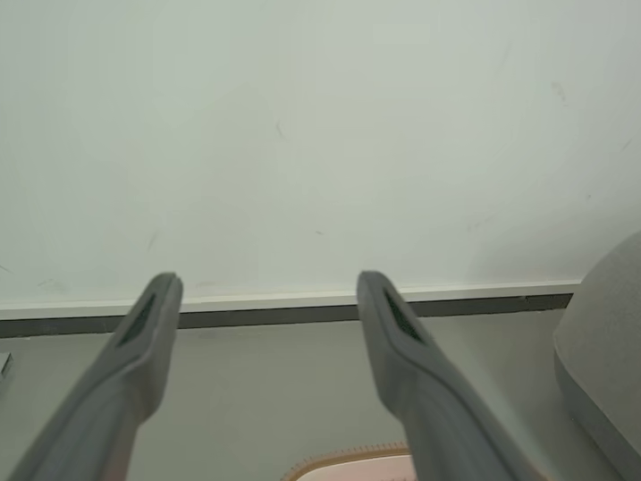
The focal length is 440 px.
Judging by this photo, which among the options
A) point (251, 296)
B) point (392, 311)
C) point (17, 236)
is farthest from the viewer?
point (251, 296)

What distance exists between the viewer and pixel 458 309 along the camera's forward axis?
913mm

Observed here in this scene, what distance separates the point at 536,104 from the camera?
72.2cm

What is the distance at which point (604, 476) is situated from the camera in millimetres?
639

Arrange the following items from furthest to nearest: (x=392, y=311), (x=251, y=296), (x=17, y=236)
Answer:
(x=251, y=296) > (x=17, y=236) > (x=392, y=311)

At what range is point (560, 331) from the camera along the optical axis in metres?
0.69

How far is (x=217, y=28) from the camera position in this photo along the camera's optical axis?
22.23 inches

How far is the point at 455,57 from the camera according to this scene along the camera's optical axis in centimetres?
65.8

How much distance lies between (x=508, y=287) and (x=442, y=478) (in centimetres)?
91.7

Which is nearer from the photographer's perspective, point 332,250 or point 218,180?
point 218,180

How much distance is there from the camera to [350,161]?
70.4 centimetres

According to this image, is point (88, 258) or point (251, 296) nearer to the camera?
point (88, 258)

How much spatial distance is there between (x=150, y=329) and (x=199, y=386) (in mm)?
667

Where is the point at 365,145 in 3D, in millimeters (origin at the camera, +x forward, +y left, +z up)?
(695, -68, 148)

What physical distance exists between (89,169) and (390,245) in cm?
51.7

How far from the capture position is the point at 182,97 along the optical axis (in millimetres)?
597

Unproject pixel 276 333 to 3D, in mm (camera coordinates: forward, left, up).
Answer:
(822, 82, -178)

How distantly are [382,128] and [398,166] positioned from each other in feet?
0.24

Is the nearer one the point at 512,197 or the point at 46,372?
the point at 46,372

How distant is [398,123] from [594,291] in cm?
35.6

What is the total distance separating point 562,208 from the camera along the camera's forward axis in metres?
0.84

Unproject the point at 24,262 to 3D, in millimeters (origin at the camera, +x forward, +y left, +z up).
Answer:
(665, 493, -36)

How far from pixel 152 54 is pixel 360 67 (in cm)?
28.9
